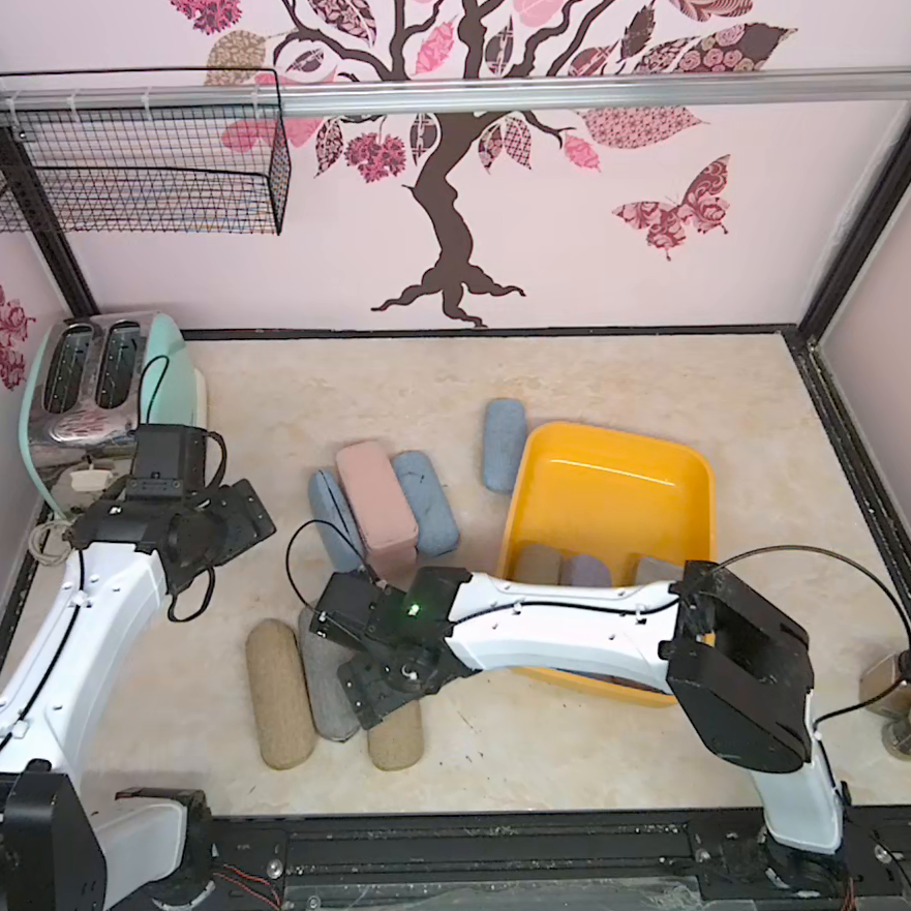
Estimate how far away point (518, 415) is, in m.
1.100
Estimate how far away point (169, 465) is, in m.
0.647
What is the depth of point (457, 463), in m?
1.064
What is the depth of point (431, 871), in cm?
76.1
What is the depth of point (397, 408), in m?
1.146
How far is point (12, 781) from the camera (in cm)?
40.5
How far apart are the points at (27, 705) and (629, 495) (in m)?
0.801
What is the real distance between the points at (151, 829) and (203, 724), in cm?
25.3
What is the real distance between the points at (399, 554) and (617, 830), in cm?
38.4
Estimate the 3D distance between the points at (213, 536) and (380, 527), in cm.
26.9
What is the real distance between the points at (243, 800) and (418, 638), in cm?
36.7
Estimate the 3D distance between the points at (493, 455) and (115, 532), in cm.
58.5
